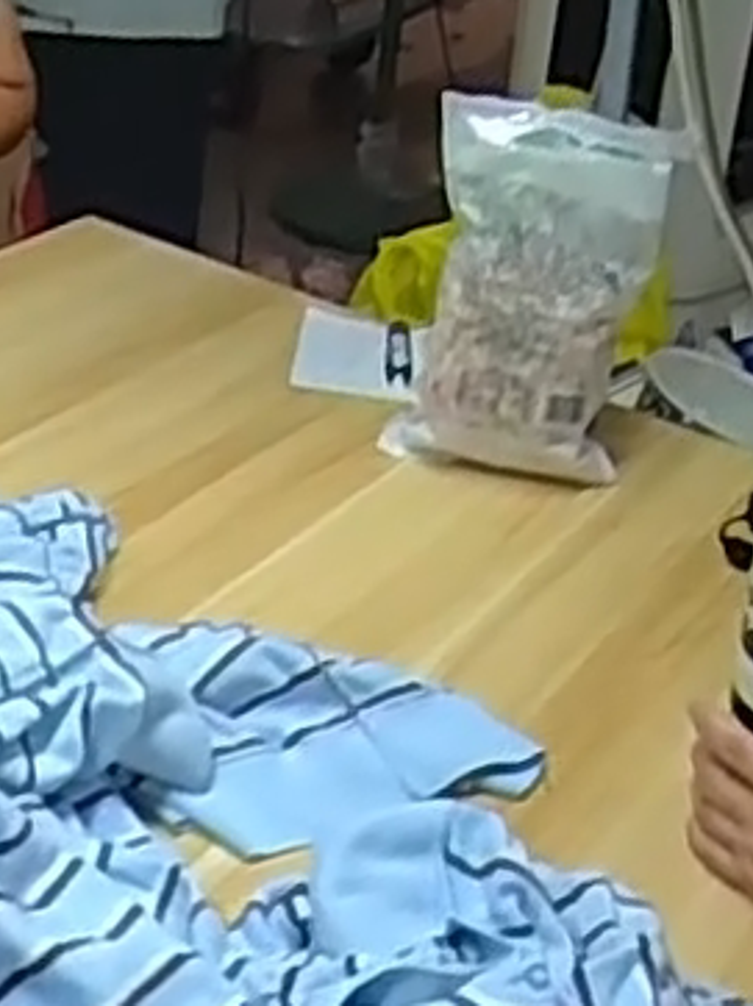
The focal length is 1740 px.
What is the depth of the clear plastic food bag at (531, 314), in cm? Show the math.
Endpoints: (571, 110), (503, 471)
True span ≈ 25.3 cm
Apparent span = √((571 − 503)² + (471 − 110)²) = 367 px
Depth = focal length × true span ÷ apparent span = 1740 × 25.3 ÷ 367 = 120.0 cm
